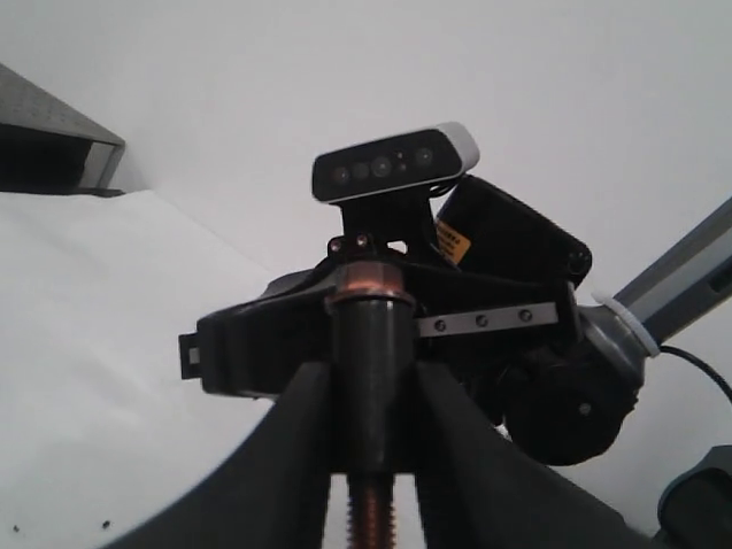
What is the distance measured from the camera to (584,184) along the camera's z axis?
66.0 cm

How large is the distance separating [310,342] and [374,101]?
57.2 cm

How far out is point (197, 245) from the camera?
739mm

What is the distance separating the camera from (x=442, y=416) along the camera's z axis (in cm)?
9.3

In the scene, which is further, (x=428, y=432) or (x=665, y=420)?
(x=665, y=420)

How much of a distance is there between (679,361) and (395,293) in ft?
2.183

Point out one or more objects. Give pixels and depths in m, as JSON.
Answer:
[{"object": "dark sleeve", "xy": [371, 379], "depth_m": 0.110}, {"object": "bolt", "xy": [371, 277], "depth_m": 0.115}]

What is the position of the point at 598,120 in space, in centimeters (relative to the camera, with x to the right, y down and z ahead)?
(26.5, -17.7, 64.6)

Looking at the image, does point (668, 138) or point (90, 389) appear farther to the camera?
point (668, 138)

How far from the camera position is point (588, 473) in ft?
2.342

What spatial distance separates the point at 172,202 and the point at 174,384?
0.440 metres

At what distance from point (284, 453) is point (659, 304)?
258 millimetres

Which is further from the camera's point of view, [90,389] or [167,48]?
[167,48]

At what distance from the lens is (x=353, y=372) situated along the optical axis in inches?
4.34

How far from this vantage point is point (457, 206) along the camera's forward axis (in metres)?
0.214

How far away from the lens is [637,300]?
0.292 m

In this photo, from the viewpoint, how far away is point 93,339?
437 millimetres

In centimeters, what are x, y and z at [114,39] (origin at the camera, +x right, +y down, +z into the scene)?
(-35.8, -33.5, 80.1)
